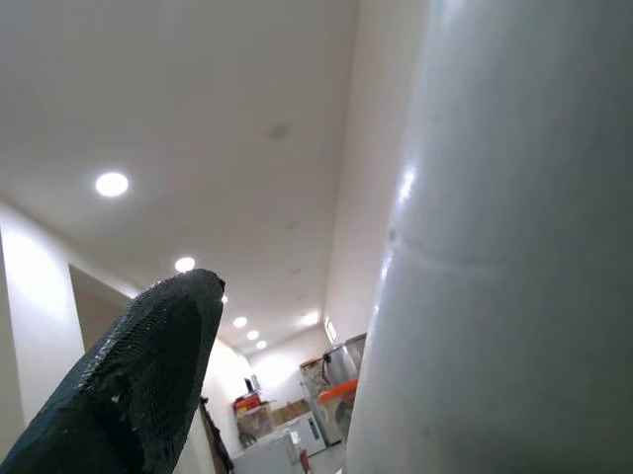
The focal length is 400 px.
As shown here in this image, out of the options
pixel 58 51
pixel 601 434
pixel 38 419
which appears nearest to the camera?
pixel 38 419

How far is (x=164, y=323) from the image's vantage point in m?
0.075

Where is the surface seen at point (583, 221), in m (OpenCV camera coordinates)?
(0.059, -0.002, 0.089)

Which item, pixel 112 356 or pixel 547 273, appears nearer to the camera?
pixel 112 356

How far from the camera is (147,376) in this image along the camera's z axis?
68 millimetres

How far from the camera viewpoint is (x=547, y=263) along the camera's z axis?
0.097 metres

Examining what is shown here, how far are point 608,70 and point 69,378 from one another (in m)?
0.125

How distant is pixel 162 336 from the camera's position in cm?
7.4

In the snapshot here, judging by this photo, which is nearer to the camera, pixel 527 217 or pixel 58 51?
pixel 527 217

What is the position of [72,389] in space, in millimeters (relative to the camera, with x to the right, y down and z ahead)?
(-38, 25, 63)

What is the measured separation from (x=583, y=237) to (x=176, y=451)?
9.3 cm

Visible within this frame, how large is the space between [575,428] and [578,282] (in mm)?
32

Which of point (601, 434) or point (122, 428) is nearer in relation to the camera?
point (122, 428)

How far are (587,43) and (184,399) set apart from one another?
0.122 meters

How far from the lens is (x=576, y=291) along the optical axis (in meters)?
0.090

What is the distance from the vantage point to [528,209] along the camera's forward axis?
111mm

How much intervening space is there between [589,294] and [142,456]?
0.304 ft

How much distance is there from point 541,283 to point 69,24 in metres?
1.009

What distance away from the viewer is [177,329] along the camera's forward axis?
0.077 metres

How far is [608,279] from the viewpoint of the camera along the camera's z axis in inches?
3.33

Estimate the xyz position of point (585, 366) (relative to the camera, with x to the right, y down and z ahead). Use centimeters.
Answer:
(5.9, 3.0, 8.8)

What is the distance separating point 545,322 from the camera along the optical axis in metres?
0.094

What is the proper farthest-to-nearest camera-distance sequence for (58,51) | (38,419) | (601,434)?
(58,51) > (601,434) > (38,419)
